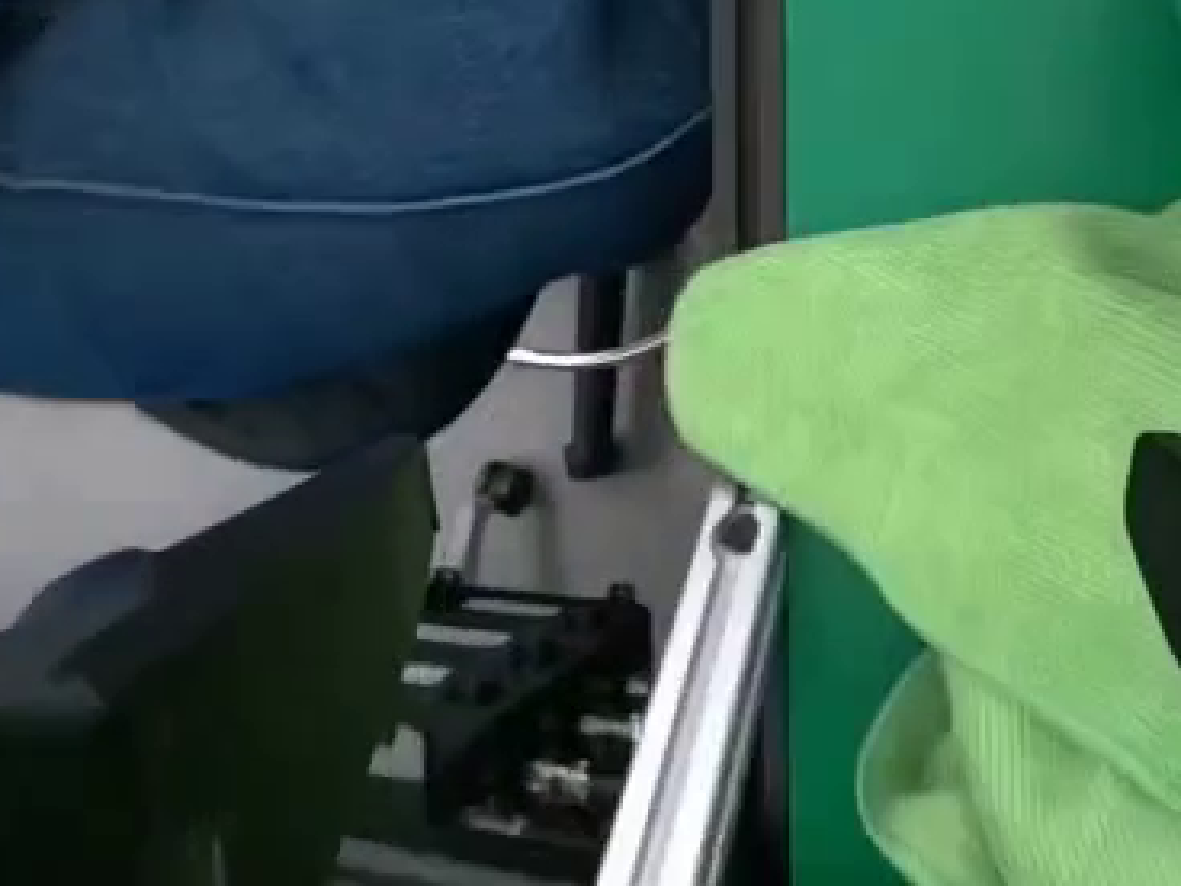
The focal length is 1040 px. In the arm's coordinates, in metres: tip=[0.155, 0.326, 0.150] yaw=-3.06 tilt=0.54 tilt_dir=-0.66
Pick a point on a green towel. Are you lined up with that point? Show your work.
Green towel: at (1121, 402)
Where the gripper would land: (981, 393)
Error right in the image ≈ 0.028 m
Error up in the image ≈ -0.001 m
Image right, in the arm's axes = (cos(yaw), sin(yaw)) = (cos(-3.06), sin(-3.06)) = (-0.997, -0.082)
Image up, in the arm's axes = (-sin(yaw), cos(yaw)) = (0.082, -0.997)
Move = error right × image right + error up × image up = 0.028 × (-0.997, -0.082) + (-0.001) × (0.082, -0.997) = (-0.028, -0.001) m
New position = tip + move = (0.155, 0.326) + (-0.028, -0.001) = (0.127, 0.325) m
Distance to move = √((-0.028)² + (-0.001)²) = 0.028 m
Lined up (within 0.02 m)? 0.028 ≥ 0.02, so no
